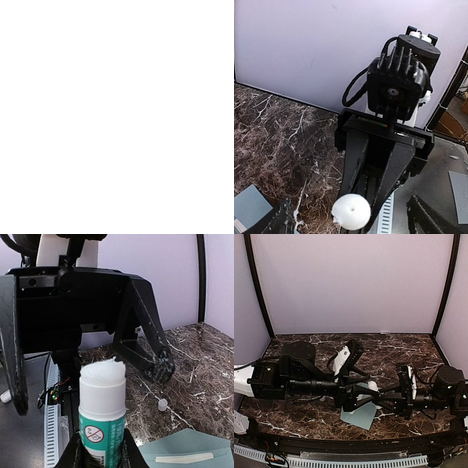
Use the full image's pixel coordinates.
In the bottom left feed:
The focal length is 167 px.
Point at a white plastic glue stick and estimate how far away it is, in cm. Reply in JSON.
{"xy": [102, 414], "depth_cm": 6.6}
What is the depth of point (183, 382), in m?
0.473
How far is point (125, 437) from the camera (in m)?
0.074
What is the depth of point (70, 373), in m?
0.575
